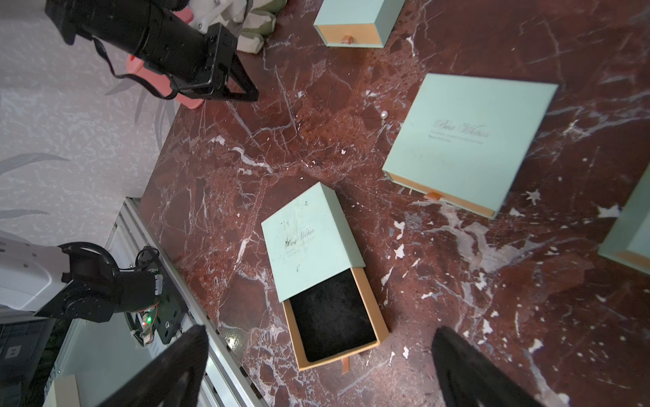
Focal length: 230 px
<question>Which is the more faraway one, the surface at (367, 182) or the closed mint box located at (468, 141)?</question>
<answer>the surface at (367, 182)</answer>
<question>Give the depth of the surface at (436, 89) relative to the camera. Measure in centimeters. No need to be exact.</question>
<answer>20 cm</answer>
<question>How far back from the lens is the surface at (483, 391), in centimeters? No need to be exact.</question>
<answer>7 cm</answer>
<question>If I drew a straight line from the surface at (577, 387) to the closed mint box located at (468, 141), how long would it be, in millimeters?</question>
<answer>168 mm</answer>
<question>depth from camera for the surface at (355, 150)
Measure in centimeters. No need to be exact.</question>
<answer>27 cm</answer>
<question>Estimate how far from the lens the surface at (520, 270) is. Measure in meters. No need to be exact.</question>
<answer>0.17 m</answer>
